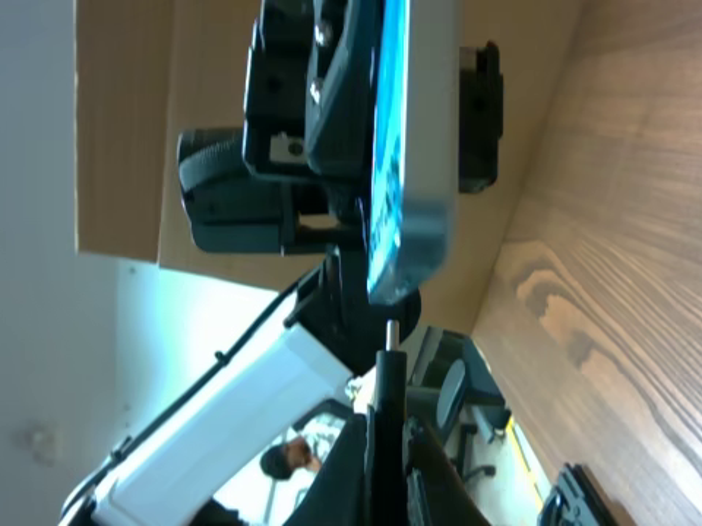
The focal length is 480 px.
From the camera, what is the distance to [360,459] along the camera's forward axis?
0.07m

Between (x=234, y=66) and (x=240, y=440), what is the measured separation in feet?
2.15

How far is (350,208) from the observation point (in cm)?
24.9

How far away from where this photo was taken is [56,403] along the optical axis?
284.3cm

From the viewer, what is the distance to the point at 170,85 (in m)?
0.80

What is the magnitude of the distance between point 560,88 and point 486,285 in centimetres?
36.4

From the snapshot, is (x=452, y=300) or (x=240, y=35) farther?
(x=452, y=300)

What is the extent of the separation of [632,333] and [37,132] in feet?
8.76

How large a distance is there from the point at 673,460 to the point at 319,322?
1.160 feet

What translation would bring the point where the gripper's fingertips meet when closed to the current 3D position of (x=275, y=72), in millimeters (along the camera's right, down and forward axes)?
(-36, -108, 89)

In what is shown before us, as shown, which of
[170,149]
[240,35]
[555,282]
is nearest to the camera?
[555,282]

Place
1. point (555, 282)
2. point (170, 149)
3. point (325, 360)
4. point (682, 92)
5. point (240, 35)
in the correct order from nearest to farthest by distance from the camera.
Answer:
point (325, 360) → point (682, 92) → point (555, 282) → point (240, 35) → point (170, 149)

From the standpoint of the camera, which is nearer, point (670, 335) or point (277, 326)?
point (277, 326)

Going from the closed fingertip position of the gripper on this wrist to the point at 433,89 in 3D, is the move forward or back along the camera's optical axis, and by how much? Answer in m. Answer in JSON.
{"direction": "back", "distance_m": 0.036}

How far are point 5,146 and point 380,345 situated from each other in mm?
2735

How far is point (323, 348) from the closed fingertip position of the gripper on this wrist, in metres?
0.19

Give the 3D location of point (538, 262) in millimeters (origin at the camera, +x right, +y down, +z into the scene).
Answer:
(287, -1, 699)

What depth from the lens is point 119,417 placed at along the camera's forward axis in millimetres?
2875

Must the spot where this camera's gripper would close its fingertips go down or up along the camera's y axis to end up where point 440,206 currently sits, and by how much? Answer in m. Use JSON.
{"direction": "up", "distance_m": 0.042}

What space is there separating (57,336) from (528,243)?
275.2 cm

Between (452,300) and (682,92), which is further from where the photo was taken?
(452,300)

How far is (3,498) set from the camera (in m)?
3.01

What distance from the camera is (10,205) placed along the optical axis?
2.46 meters

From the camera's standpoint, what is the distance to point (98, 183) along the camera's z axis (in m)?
0.86

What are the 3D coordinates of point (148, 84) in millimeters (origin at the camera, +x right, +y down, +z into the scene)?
(-326, -292, 796)

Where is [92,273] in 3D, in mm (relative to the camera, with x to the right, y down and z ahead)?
(-1341, 57, 2587)

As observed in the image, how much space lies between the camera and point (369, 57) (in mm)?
129
